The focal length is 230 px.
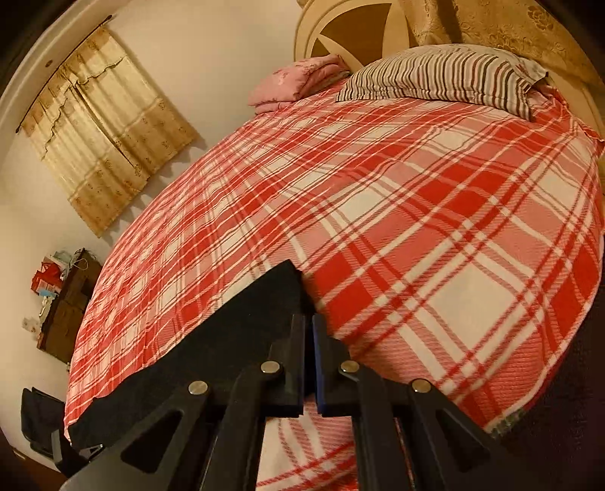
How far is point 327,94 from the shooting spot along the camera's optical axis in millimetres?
803

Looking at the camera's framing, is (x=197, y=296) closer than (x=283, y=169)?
Yes

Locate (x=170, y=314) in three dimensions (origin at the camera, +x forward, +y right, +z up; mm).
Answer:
(352, -234, -96)

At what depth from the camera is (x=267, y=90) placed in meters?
1.022

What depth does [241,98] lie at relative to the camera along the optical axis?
1859 mm

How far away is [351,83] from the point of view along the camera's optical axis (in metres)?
0.608

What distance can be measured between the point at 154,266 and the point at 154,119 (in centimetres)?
199.7

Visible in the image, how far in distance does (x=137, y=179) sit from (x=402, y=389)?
99.39 inches

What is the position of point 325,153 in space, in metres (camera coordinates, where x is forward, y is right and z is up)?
(0.440, 0.045, 0.220)

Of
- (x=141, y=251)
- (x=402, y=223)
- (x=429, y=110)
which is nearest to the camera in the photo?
(x=402, y=223)

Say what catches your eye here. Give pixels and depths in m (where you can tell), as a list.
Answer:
- folded pink blanket (298, 81): 0.875 m
- pants (234, 332)
- dark cabinet (68, 302)
- striped pillow (446, 71)

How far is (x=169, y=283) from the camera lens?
16.78 inches

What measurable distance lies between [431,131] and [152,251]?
0.777 metres

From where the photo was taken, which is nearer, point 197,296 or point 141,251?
point 197,296

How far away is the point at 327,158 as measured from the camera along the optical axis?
419mm

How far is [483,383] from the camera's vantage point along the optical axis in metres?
0.083

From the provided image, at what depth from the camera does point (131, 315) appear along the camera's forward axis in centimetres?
44.8

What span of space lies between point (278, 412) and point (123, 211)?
2.784 metres
